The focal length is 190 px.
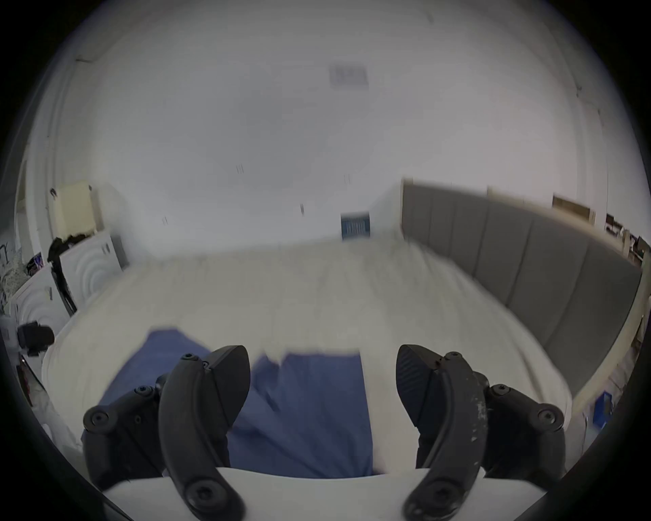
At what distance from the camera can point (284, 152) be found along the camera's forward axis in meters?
0.953

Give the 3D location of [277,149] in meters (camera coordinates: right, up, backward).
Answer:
(-0.273, 0.624, -0.942)

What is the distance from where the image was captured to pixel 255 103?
807 millimetres

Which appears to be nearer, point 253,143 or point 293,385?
point 293,385

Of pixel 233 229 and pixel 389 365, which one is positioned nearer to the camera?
pixel 389 365

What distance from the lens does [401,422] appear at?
23.2 cm

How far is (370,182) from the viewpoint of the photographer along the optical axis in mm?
1058

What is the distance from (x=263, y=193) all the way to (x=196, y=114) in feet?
2.370

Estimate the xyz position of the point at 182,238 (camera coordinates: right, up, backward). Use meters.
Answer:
(-0.977, 0.156, -1.076)

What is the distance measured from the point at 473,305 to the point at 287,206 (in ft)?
3.319

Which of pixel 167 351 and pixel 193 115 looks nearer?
pixel 167 351

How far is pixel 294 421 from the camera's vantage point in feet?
0.829

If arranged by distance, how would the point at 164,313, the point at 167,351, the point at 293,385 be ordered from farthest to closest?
the point at 164,313, the point at 167,351, the point at 293,385

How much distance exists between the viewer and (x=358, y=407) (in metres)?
0.273

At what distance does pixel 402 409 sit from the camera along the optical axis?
0.254 m

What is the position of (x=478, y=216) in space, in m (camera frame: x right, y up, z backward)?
(0.463, 0.134, -0.453)

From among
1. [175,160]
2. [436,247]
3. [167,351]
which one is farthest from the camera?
[175,160]

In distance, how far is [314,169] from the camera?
1006mm

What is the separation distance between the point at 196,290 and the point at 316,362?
1.895ft

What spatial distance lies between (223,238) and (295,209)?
497mm

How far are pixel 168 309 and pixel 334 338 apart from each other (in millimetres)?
594

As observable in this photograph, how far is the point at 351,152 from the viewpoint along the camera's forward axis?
3.218 ft

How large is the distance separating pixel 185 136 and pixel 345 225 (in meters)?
1.186
